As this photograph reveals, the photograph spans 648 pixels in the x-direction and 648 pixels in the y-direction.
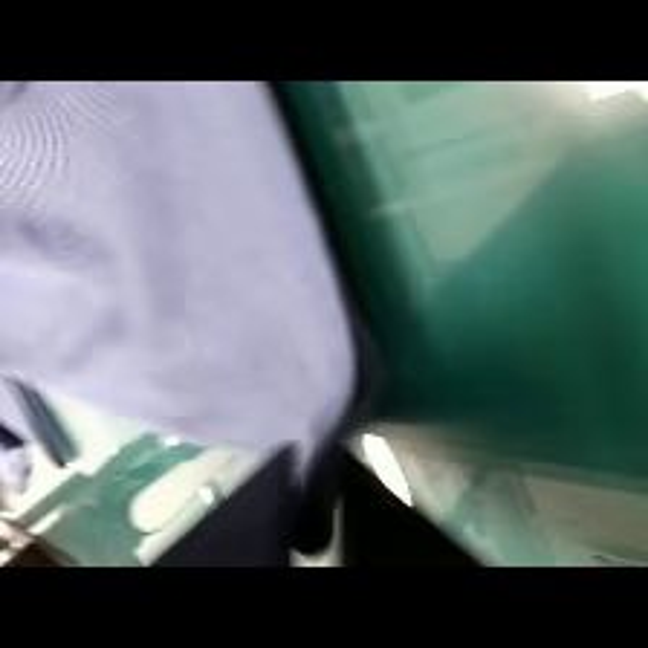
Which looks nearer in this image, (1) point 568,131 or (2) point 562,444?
(1) point 568,131

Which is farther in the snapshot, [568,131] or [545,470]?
[545,470]

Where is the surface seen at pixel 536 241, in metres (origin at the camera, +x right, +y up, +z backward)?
(0.047, 0.022, -0.122)

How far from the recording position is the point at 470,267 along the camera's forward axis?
0.442 feet

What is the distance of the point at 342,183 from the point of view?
5.57 inches

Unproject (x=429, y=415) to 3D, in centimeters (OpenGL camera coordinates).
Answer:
(3.8, -1.4, -17.0)

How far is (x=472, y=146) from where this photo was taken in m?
0.119

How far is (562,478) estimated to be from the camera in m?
0.155

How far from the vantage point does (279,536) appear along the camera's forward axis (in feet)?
0.377

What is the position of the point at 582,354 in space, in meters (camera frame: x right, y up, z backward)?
(0.060, 0.001, -0.131)

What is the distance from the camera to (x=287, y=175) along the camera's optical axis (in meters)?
0.144

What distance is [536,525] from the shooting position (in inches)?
6.80

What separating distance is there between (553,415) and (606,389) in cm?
1.5

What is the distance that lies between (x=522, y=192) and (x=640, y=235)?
0.068ft

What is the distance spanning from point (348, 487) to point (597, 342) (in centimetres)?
5.8

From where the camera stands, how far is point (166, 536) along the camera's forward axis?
38.6 centimetres

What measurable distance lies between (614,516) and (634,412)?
34mm

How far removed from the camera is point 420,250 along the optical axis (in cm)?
14.0

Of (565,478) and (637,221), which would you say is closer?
(637,221)

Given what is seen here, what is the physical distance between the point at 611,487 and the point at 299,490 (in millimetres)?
70
